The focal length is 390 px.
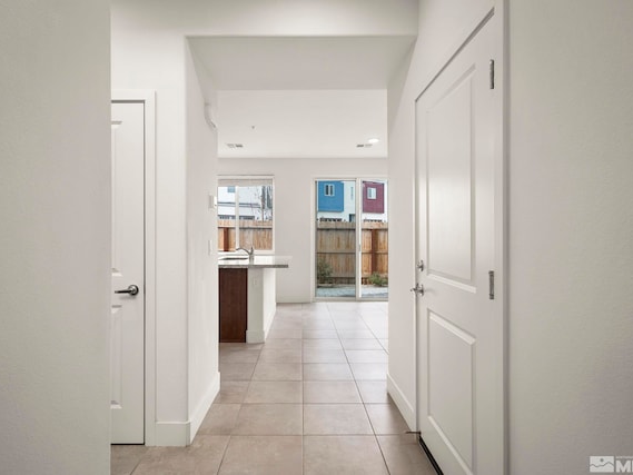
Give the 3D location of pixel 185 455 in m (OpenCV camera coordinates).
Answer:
(-0.74, 1.23, 2.15)

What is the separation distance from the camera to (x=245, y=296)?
14.8ft

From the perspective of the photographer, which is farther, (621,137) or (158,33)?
(158,33)

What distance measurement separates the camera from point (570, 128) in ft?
3.44

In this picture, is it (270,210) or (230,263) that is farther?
(270,210)

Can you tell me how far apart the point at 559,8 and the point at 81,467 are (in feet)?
5.75

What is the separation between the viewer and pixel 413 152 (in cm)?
239

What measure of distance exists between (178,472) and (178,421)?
317 mm

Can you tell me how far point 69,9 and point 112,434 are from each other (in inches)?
89.2

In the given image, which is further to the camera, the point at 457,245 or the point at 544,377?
the point at 457,245

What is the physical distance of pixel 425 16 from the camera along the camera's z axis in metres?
2.20

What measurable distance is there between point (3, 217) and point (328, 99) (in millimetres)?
3910

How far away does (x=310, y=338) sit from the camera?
15.4 ft

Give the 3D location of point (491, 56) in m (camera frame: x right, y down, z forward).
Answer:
(0.64, -0.67, 1.45)

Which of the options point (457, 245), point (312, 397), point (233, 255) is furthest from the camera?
point (233, 255)

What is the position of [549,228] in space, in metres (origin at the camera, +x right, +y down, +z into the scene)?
(0.66, -0.03, 1.13)

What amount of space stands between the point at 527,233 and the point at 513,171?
219 millimetres

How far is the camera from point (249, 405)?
2.79 metres

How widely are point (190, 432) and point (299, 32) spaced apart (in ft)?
8.10

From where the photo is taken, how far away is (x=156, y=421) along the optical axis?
2247mm

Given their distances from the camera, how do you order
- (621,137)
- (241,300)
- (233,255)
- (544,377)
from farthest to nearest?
(233,255) → (241,300) → (544,377) → (621,137)

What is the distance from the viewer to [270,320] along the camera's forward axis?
5.38m

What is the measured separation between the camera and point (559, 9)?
109cm
